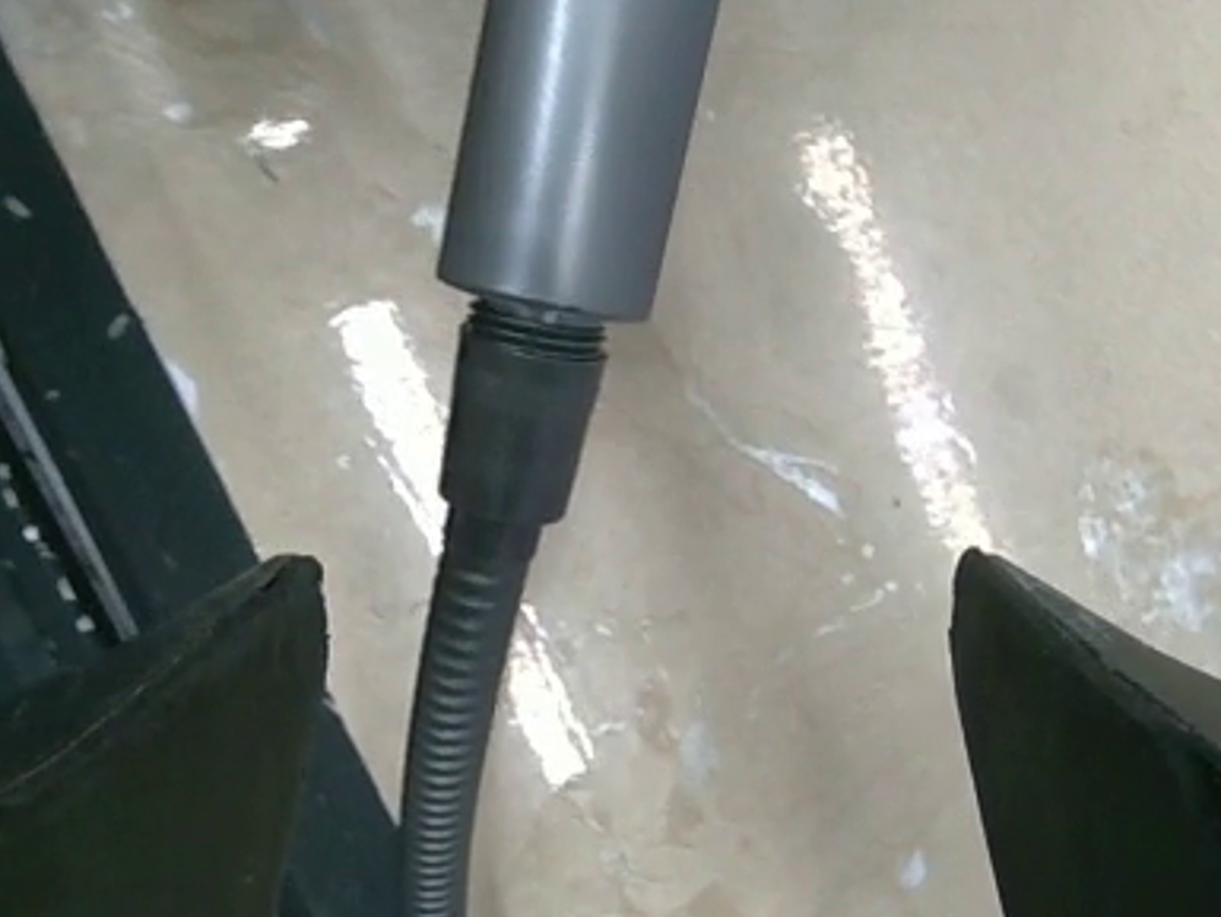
Operator: For a 3.5 cm opening, is the small black fitting at pixel column 528, row 382 narrow enough? Format: JSON
Robot: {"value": true}
Operator: How long is the small black fitting at pixel column 528, row 382 at its longest point (centimeters)? Round it. Format: JSON
Robot: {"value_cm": 3}
Operator: Give the depth of the ribbed hose at pixel column 483, row 569 relative to the camera. (Unit: centimeters) Round it. Format: JSON
Robot: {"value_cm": 18}
